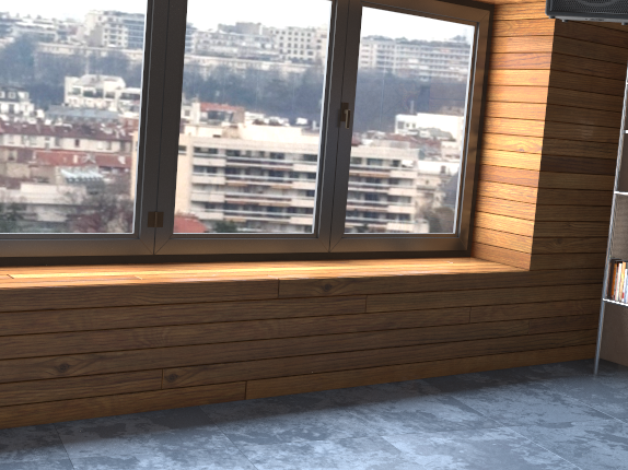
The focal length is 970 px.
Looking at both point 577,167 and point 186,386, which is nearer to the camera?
point 186,386

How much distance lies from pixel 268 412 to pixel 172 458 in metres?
0.69

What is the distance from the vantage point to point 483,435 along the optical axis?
397 cm

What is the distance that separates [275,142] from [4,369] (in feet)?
5.59

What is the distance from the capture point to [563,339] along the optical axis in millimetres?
5367

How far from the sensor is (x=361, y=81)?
4.93 m

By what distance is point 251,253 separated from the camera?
4.68 metres

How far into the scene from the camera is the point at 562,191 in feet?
17.1

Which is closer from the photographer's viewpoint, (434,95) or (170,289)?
(170,289)

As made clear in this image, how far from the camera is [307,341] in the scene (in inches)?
173

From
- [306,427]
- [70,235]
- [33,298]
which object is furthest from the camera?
[70,235]

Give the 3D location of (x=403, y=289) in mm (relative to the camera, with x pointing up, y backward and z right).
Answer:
(-261, -4657, 430)

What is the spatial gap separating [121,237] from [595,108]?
2660 mm

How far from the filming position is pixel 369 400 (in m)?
4.36

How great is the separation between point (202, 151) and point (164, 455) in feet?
5.03

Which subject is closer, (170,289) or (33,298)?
(33,298)

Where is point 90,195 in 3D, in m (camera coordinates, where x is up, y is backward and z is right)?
(0.17, -4.22, -0.96)

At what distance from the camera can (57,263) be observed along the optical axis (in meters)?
4.17

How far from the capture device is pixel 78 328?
3774 mm

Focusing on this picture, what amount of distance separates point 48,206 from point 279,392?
50.4 inches

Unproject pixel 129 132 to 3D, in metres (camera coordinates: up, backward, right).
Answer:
(0.45, -4.28, -0.80)

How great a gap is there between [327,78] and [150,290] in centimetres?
152

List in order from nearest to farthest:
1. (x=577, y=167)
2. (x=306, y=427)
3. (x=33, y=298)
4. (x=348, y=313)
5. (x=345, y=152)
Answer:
(x=33, y=298) → (x=306, y=427) → (x=348, y=313) → (x=345, y=152) → (x=577, y=167)
